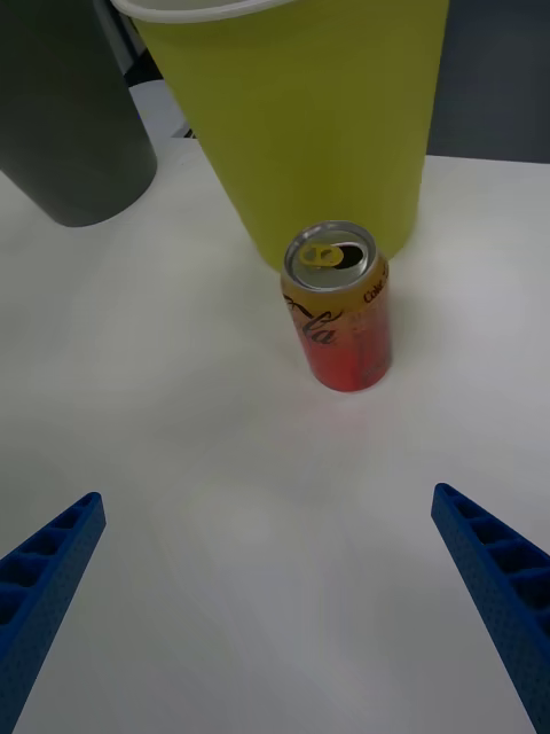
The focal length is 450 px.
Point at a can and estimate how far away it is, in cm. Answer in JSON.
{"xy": [338, 309], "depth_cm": 24.8}
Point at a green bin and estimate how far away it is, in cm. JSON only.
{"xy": [308, 116], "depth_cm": 25.7}
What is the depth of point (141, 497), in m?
0.332
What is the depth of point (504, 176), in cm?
40.1
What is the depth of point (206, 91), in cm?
25.9
